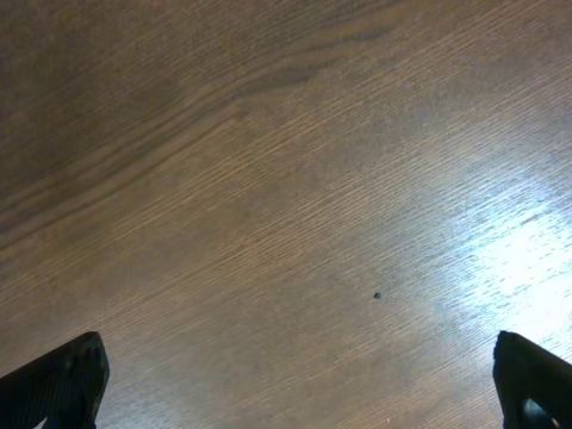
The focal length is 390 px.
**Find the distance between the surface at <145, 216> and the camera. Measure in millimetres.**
Looks like 251 mm.

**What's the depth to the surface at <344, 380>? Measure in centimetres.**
The surface at <344, 380> sits about 27.5 cm away.

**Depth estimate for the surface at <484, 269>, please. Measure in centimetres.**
25.9 cm, roughly.

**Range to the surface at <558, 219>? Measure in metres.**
It's roughly 0.253 m from the lens.

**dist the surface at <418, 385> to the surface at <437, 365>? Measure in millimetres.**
Looks like 20 mm.

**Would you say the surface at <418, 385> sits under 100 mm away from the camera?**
no

